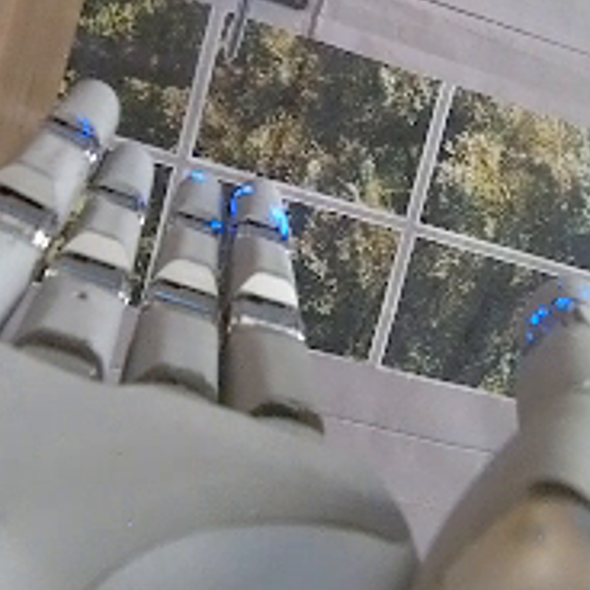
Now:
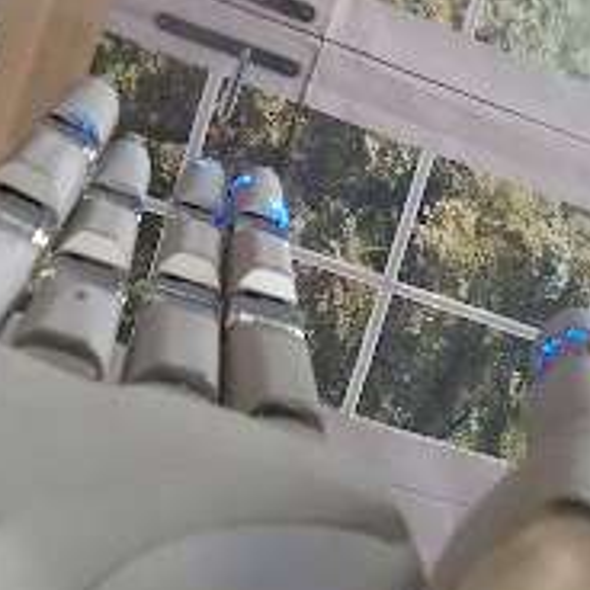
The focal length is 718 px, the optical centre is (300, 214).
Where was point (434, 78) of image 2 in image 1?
[452, 4]
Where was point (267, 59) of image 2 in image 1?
out of view
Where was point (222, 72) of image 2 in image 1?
[225, 7]
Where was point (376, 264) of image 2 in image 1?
[398, 206]
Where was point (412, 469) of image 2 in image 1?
[443, 417]
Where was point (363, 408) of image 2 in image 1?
[391, 358]
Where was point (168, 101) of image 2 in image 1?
[169, 41]
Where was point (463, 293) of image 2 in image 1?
[489, 232]
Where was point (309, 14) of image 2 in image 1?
out of view
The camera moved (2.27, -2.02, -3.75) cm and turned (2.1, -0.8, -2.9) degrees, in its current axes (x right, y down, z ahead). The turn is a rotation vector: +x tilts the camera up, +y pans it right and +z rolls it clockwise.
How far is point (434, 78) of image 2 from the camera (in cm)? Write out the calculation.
Match in image 1: (452, 4)
Lens distortion: small, but non-square pixels can throw off triangulation
Depth ≈ 62.6 cm
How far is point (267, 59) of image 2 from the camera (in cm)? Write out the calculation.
Match in image 1: out of view, so can't triangulate
Depth ≈ 60.8 cm
